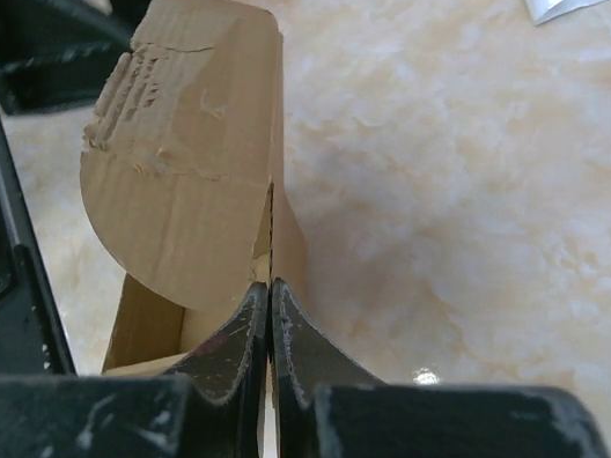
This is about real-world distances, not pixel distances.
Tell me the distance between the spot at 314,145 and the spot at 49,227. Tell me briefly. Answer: I'd say 11.0 inches.
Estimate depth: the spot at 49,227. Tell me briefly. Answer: Roughly 17.3 inches from the viewpoint.
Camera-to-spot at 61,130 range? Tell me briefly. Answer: Close to 19.5 inches.
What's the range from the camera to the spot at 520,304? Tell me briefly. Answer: The depth is 10.7 inches.
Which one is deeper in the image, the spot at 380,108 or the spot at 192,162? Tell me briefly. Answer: Probably the spot at 380,108.
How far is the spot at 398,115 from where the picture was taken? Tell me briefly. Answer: I'd say 13.8 inches.
